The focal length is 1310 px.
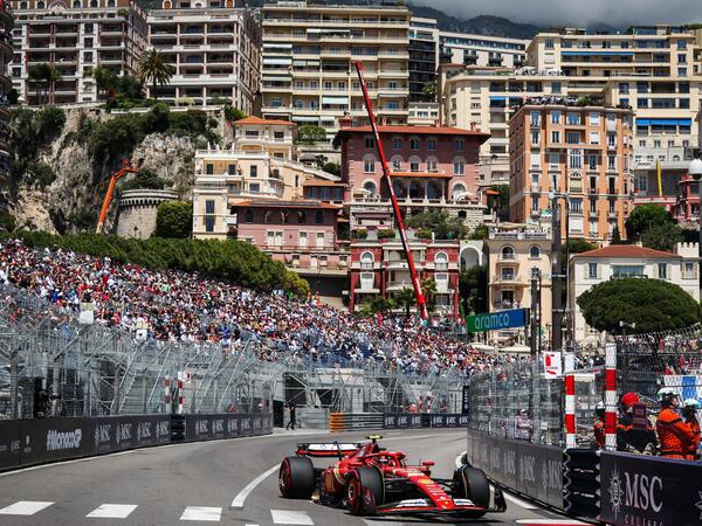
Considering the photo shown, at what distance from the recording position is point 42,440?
83.4 ft

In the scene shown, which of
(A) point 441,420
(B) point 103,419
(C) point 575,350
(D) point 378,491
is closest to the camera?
(D) point 378,491

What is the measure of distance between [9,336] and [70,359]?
396 centimetres

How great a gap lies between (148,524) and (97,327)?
16.3m

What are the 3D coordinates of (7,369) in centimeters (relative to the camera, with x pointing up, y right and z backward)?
(-193, -620, -2379)

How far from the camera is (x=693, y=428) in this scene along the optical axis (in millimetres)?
14817

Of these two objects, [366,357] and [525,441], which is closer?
[525,441]

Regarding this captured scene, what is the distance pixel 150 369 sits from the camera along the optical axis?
113 feet

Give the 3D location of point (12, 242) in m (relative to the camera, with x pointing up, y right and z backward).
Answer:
(0.93, -15.40, -59.90)

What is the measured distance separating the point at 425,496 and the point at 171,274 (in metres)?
60.9

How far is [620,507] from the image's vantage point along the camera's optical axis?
15.6 metres

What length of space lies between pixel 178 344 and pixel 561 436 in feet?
69.4

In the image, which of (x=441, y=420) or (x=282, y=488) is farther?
(x=441, y=420)

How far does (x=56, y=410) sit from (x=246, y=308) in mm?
45862

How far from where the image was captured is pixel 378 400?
60802 millimetres

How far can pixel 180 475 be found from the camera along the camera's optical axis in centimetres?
2313

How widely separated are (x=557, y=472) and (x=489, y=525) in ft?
9.08

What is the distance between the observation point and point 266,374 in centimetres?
5141

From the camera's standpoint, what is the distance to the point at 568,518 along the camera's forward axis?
707 inches

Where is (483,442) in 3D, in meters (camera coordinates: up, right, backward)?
(-3.59, 2.66, -26.06)

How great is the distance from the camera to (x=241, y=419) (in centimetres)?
4567

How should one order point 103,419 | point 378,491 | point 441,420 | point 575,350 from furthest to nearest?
point 441,420, point 103,419, point 575,350, point 378,491

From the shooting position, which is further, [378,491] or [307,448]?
[307,448]
